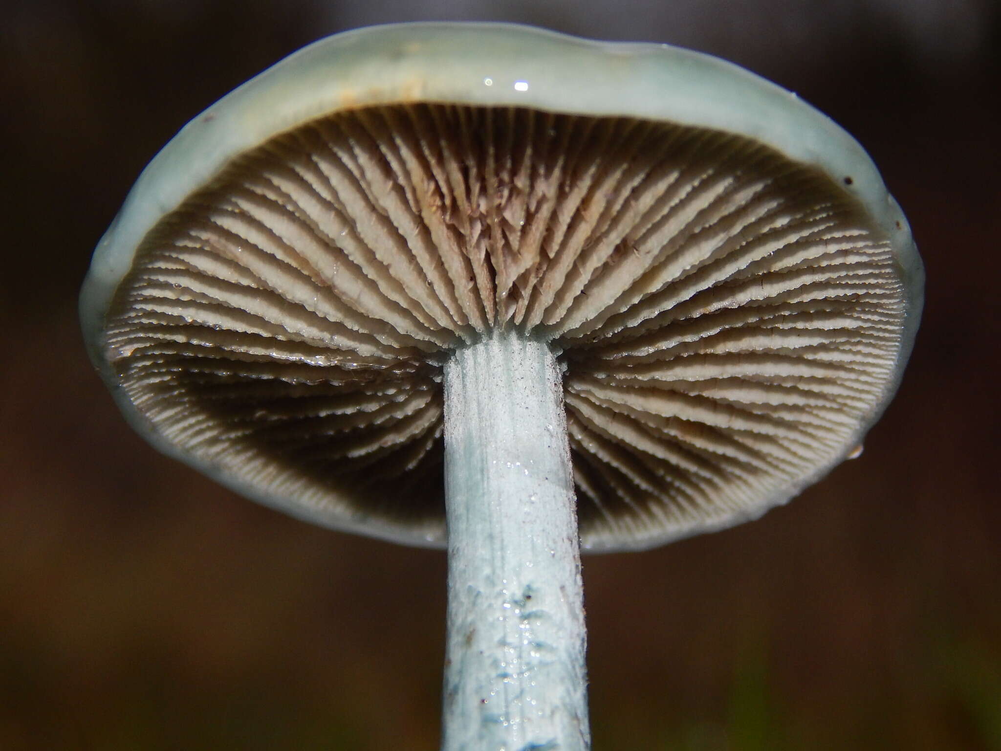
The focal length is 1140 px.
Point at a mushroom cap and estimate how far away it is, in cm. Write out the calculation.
Position in the image: (507, 228)
Opposite edges: (92, 270), (921, 282)
Apparent size = √((921 - 92)² + (282 - 270)²) = 829 px
True size ≈ 3.9 cm
Depth = focal length × true size / apparent size = 1140 × 3.9 / 829 = 5.4 cm
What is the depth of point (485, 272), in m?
0.054
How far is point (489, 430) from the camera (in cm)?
5.8
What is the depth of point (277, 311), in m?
0.056
